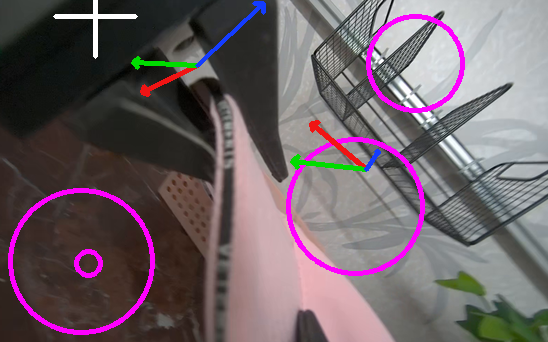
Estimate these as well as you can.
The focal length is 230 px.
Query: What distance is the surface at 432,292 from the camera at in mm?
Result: Somewhere near 517 millimetres.
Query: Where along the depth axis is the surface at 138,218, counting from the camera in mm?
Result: The surface at 138,218 sits about 312 millimetres away.
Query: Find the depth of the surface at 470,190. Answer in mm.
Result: Maybe 444 millimetres.
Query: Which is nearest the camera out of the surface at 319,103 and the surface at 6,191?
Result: The surface at 6,191 is in front.
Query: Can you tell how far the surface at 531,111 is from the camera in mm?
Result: Depth: 443 millimetres.
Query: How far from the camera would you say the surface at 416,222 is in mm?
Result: The surface at 416,222 sits about 521 millimetres away.
